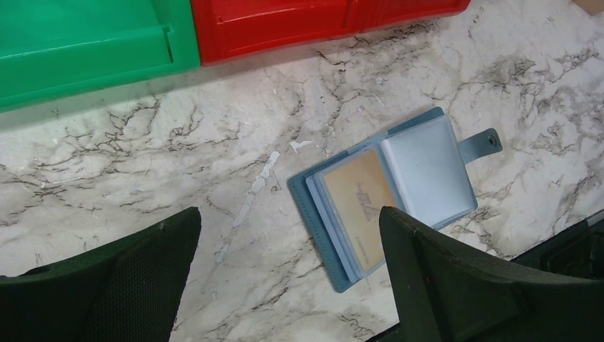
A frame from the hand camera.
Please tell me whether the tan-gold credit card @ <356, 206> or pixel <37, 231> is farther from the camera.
the tan-gold credit card @ <356, 206>
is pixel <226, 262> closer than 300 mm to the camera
yes
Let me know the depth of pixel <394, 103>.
It's roughly 279 mm from the lens.
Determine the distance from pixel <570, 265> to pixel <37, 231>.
My estimate is 518 mm.
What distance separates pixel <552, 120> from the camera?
It's about 374 mm away.
